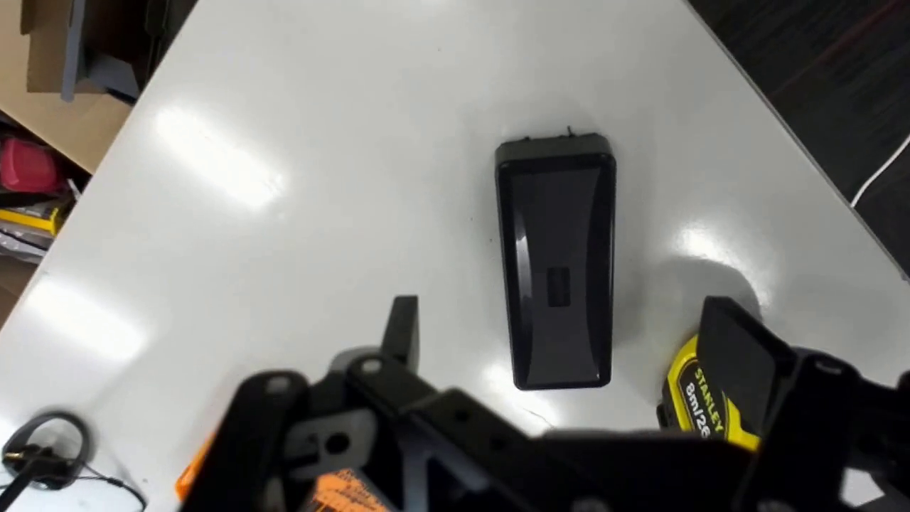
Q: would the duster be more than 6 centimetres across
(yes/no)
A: No
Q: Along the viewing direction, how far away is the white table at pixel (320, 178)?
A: Approx. 24.7 centimetres
